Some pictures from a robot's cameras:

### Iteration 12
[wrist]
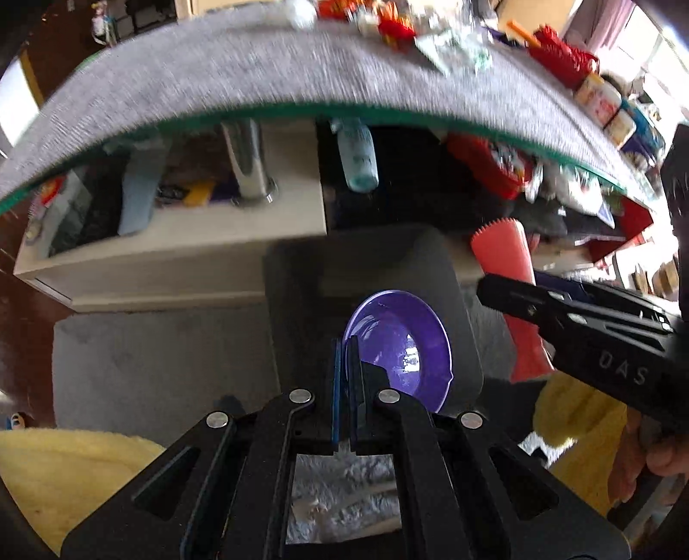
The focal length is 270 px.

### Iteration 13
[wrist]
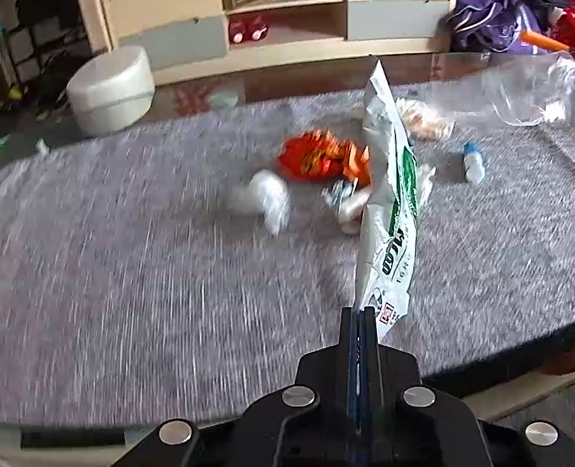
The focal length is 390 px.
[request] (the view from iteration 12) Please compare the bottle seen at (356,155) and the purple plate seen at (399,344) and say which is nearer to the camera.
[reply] purple plate
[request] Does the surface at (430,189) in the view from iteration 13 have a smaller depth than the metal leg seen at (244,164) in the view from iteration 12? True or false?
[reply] false
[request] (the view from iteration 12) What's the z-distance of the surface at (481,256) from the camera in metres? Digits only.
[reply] 0.139
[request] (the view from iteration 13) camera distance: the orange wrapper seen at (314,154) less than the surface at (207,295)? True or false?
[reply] false
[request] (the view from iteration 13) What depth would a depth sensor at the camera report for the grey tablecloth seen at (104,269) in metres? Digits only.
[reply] 0.338
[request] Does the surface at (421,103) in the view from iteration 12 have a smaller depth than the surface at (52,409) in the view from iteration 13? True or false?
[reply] true
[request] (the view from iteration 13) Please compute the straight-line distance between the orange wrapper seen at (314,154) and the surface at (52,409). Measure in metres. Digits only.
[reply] 0.323
